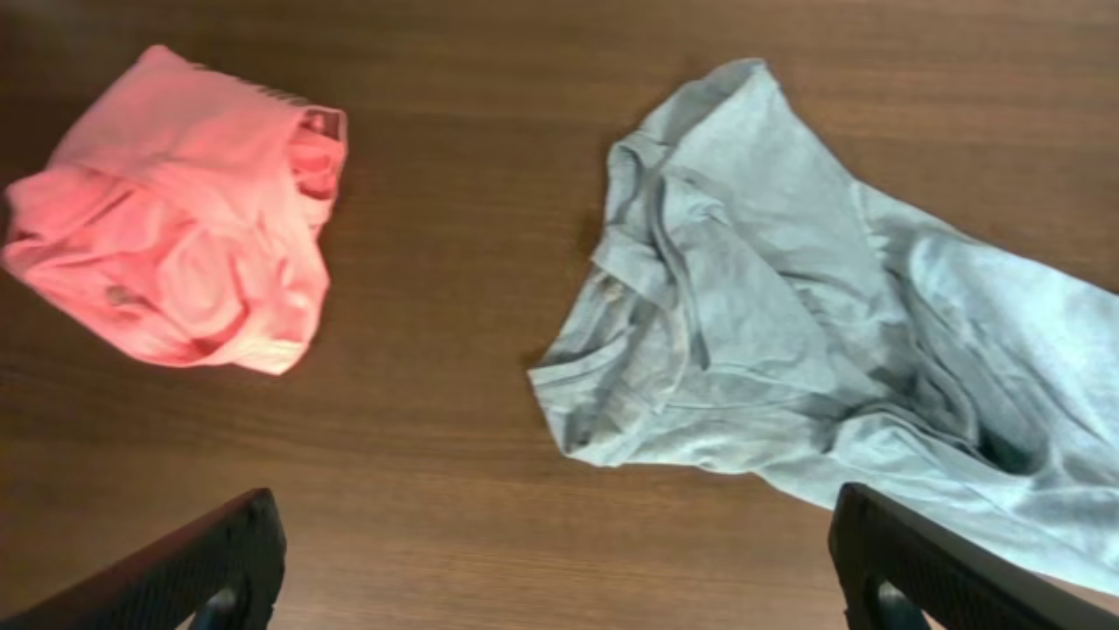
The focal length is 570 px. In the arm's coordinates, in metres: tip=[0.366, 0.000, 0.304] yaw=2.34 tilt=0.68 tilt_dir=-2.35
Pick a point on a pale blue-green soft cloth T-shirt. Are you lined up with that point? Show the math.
Pale blue-green soft cloth T-shirt: pixel (813, 343)
Going straight down, the gripper lands at: (566, 464)
Offset right in the image ≈ 0.169 m
Offset up in the image ≈ 0.081 m
Image right, in the arm's axes = (cos(yaw), sin(yaw)) = (cos(2.34), sin(2.34)) = (-0.696, 0.718)
Image up, in the arm's axes = (-sin(yaw), cos(yaw)) = (-0.718, -0.696)
Move = offset right × image right + offset up × image up = 0.169 × (-0.696, 0.718) + 0.081 × (-0.718, -0.696) = (-0.176, 0.065) m
New position = tip + move = (0.366, 0.000) + (-0.176, 0.065) = (0.190, 0.065) m
Length of the move = √((-0.176)² + 0.065²) = 0.188 m
Lined up (within 0.02 m)? 0.188 ≥ 0.02, so no
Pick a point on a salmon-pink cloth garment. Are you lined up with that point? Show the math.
Salmon-pink cloth garment: pixel (172, 212)
Going straight down, the gripper lands at: (566, 464)
Offset right in the image ≈ -0.277 m
Offset up in the image ≈ 0.169 m
Image right, in the arm's axes = (cos(yaw), sin(yaw)) = (cos(2.34), sin(2.34)) = (-0.696, 0.718)
Image up, in the arm's axes = (-sin(yaw), cos(yaw)) = (-0.718, -0.696)
Move = offset right × image right + offset up × image up = -0.277 × (-0.696, 0.718) + 0.169 × (-0.718, -0.696) = (0.071, -0.317) m
New position = tip + move = (0.366, 0.000) + (0.071, -0.317) = (0.437, -0.317) m
Length of the move = √(0.071² + (-0.317)²) = 0.325 m
Lined up (within 0.02 m)? 0.325 ≥ 0.02, so no
